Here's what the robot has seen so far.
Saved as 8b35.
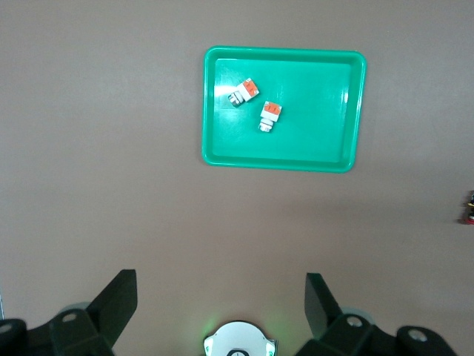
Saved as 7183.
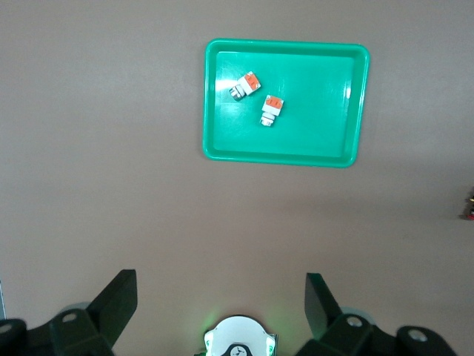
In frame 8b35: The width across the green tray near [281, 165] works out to 0.342 m.
